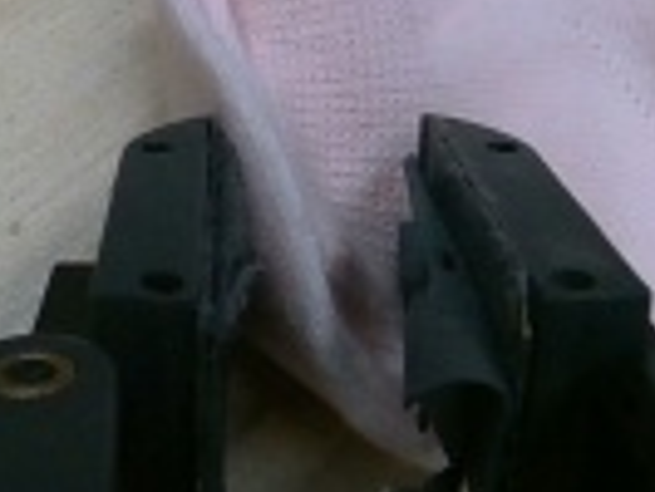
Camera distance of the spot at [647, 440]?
6.8 cm.
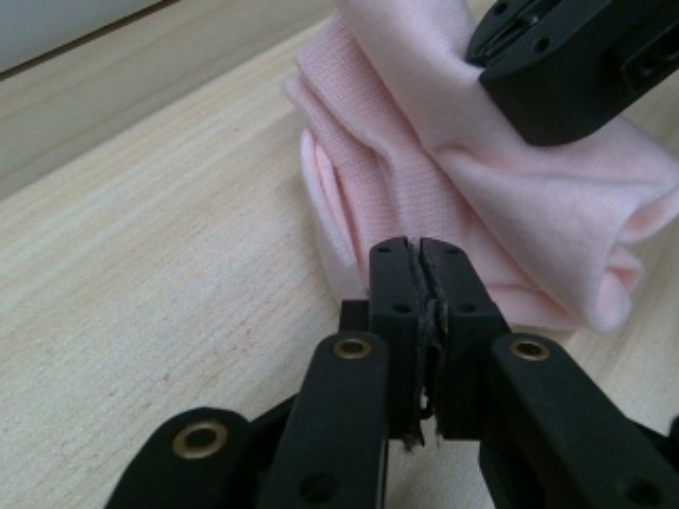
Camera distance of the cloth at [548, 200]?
8.7 cm.
